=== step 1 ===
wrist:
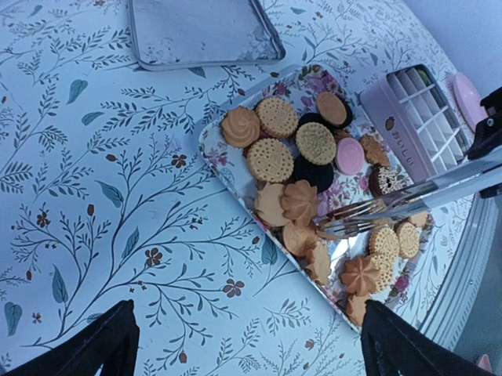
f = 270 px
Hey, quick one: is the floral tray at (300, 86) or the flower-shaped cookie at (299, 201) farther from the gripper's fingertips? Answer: the floral tray
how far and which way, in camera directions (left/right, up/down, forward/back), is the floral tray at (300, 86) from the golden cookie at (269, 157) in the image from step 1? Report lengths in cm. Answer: right 4.5 cm, then up 9.6 cm, then forward 5.7 cm
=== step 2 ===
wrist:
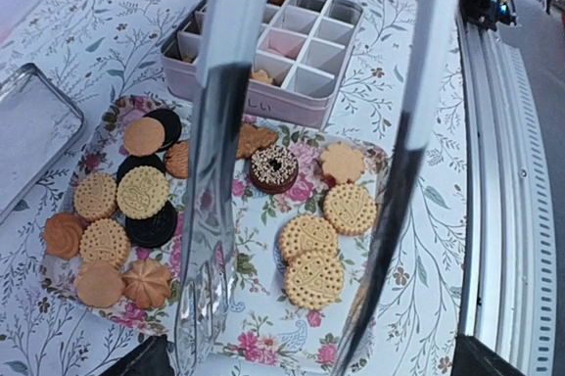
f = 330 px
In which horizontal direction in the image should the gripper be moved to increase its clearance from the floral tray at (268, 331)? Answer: right
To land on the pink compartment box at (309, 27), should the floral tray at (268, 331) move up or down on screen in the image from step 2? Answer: up
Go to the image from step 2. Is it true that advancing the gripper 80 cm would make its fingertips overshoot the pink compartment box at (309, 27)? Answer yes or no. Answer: yes
